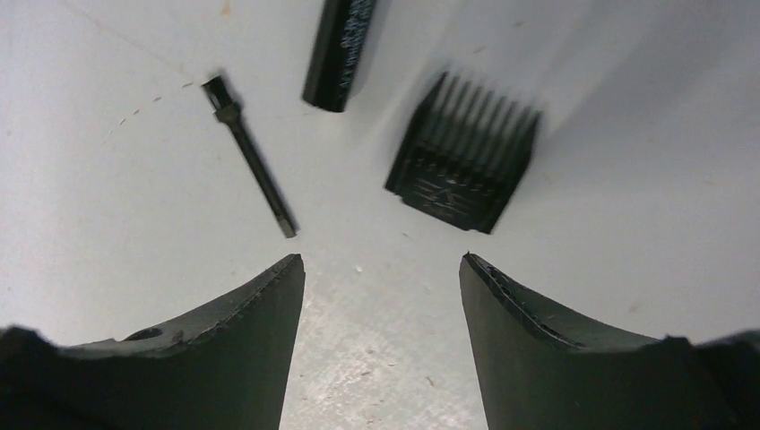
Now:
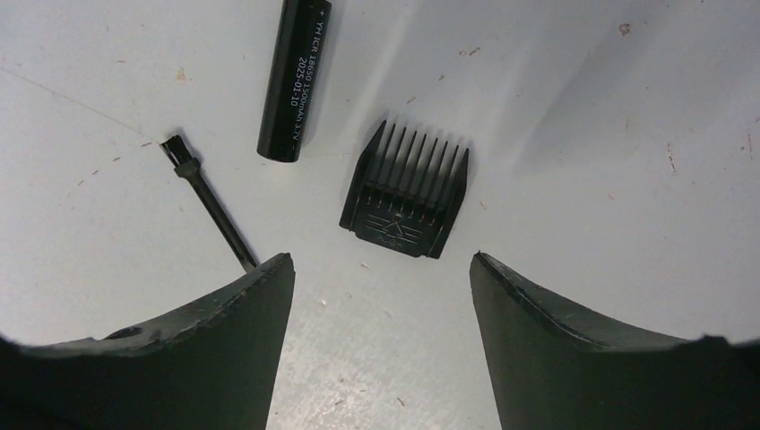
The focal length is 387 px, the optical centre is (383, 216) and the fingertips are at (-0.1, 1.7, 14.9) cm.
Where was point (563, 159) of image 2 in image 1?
[651, 131]
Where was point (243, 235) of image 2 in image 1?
[281, 190]
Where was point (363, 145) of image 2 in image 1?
[419, 98]
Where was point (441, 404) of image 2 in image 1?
[473, 390]
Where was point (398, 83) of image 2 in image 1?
[466, 28]
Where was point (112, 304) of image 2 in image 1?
[150, 249]
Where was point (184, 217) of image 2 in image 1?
[222, 165]
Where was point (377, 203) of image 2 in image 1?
[428, 166]
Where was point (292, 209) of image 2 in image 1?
[335, 165]
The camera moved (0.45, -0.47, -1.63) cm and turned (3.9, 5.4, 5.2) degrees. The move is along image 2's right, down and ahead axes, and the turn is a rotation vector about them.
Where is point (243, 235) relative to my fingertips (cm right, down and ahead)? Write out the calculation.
Same point in image 1: (281, 190)
Lens distortion: small
Corrected for the turn = (281, 190) rotated by (-3.9, -5.4, -5.2) degrees = (240, 227)
Disparity in y = 227 - 235 = -8 px, too small to triangulate
Depth ~ 19.6 cm
Right of the camera = (x - centre x) * depth / focal length = (243 - 383) * 19.6 / 387 = -7.1 cm
Down from the camera = (y - centre y) * depth / focal length = (235 - 216) * 19.6 / 387 = 1.0 cm
From the fingertips = (right, down, depth) - fingertips = (-7.1, 1.0, 19.6) - (-0.1, 1.7, 14.9) = (-7.0, -0.7, 4.7) cm
Would closing now pinch that exact spot? no
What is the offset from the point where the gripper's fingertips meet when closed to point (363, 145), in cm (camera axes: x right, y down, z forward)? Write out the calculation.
Same point in image 1: (419, 98)
Lens distortion: small
Corrected for the turn = (419, 98) rotated by (-3.9, -5.4, -5.2) degrees = (373, 125)
Disparity in y = 125 - 145 = -20 px
Pixels from centre = 125 - 216 = -91 px
Depth = (focal length * move down - pixels from centre * move ahead) / disparity = (387 * (-0.47) - (-91) * (-1.63)) / (-20) = (-181.89 - 148.33) / (-20) = -330.22 / (-20) = 16.5 cm
Right of the camera = (x - centre x) * depth / focal length = (363 - 383) * 16.5 / 387 = -0.9 cm
Down from the camera = (y - centre y) * depth / focal length = (145 - 216) * 16.5 / 387 = -3.0 cm
From the fingertips = (right, down, depth) - fingertips = (-0.9, -3.0, 16.5) - (-0.1, 1.7, 14.9) = (-0.8, -4.7, 1.6) cm
Would closing now pinch that exact spot? no
